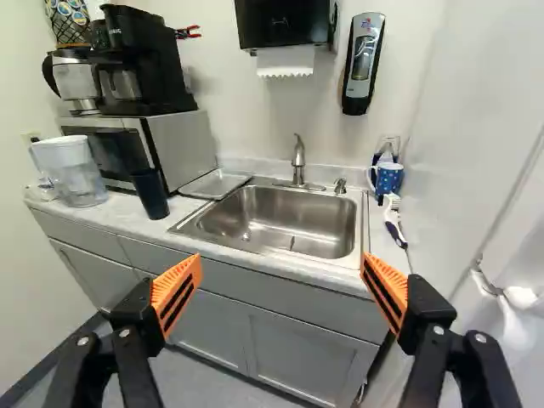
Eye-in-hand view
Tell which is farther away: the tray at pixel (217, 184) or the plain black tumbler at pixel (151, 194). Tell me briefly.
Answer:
The tray sits farther back.
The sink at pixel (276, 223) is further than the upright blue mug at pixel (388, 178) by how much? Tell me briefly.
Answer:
My estimate is 10.5in.
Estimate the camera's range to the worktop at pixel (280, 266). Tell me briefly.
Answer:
About 20.5in from the camera.
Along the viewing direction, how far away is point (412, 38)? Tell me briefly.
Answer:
Around 25.9in.
